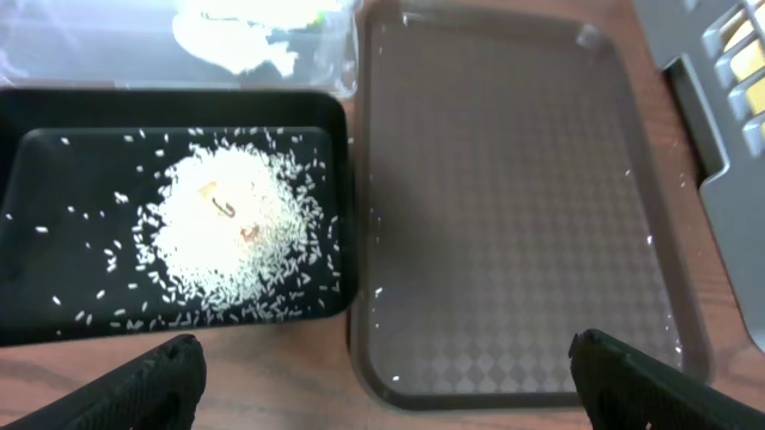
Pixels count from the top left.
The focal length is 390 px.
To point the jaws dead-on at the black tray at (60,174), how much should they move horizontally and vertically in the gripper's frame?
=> left: 25.7cm and down: 3.2cm
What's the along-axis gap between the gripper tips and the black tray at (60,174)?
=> about 21.5cm
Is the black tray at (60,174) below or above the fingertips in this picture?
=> above
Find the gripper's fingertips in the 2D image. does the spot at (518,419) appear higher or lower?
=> lower
